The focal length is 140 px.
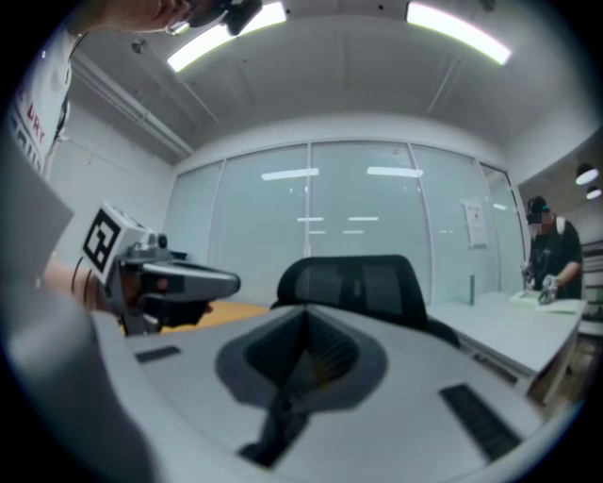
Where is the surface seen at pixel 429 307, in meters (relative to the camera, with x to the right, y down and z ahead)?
(0.999, 0.556, 0.850)

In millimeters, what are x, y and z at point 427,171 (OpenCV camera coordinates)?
(1238, -668, 1085)

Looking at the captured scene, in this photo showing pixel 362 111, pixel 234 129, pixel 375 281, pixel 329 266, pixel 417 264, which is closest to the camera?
pixel 375 281

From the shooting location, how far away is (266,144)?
1467 mm

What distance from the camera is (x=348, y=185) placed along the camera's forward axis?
3.952 ft

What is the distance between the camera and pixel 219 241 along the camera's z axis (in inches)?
52.43

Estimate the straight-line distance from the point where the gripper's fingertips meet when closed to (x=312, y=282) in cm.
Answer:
28.6

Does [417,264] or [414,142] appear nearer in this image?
[417,264]

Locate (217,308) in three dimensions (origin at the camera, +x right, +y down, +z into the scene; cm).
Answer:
(-68.1, 55.1, 94.4)

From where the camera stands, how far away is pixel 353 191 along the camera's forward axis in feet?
3.889

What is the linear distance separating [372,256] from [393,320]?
0.156m

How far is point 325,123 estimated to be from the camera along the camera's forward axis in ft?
4.555

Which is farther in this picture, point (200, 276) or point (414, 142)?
point (414, 142)

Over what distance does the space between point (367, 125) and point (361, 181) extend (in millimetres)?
800

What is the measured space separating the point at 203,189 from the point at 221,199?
0.427m

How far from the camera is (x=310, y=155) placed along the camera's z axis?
1.333 m

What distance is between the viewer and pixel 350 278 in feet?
1.113

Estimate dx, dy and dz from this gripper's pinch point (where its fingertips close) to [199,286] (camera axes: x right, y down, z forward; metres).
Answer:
(-0.096, -0.005, 0.010)

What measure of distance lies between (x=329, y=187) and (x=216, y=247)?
49.84 inches

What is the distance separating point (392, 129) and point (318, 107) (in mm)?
973

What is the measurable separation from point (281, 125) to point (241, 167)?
72.9 cm

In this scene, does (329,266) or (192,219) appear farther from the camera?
(192,219)

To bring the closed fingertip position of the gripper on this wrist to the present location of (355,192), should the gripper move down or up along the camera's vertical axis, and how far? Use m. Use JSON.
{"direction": "up", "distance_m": 0.446}

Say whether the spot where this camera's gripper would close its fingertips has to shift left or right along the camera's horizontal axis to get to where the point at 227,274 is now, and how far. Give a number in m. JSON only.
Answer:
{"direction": "left", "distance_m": 0.077}

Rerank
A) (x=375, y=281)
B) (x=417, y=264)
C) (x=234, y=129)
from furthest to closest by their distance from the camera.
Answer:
(x=234, y=129) > (x=417, y=264) > (x=375, y=281)

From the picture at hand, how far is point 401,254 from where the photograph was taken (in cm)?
101.5

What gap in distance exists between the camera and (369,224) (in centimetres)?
110.9
